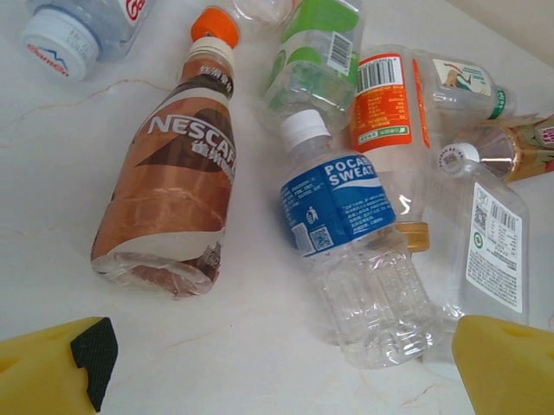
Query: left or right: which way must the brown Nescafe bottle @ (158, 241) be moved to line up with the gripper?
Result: right
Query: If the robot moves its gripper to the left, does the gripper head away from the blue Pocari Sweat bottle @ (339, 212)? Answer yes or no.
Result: yes
